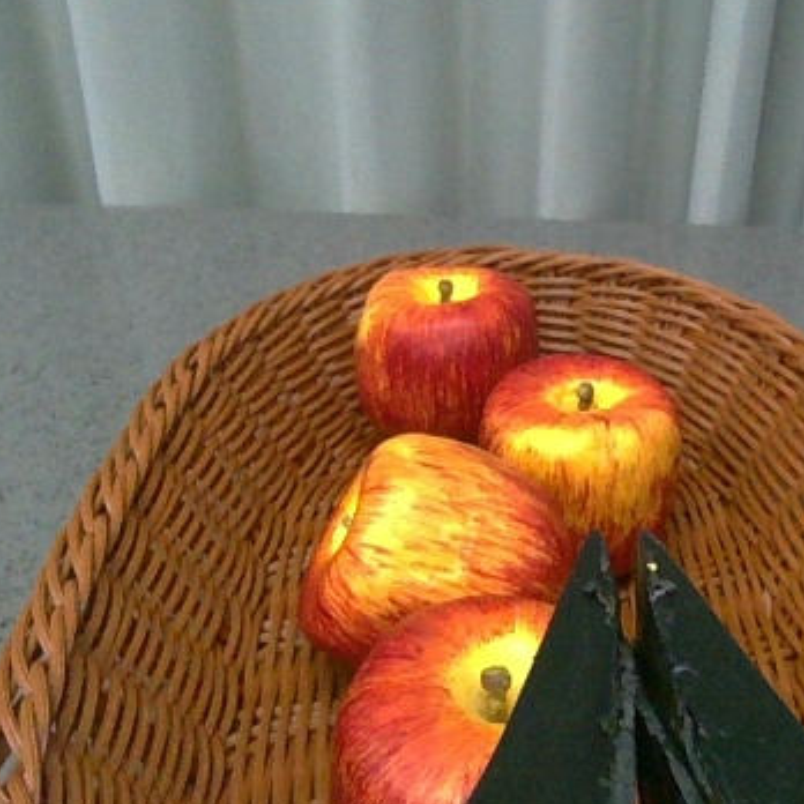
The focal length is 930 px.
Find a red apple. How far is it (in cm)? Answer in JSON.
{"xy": [437, 520], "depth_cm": 23.0}
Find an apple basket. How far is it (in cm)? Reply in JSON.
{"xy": [151, 742], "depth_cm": 22.2}
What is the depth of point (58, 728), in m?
0.196
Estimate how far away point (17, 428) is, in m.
0.396
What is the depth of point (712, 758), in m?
0.072
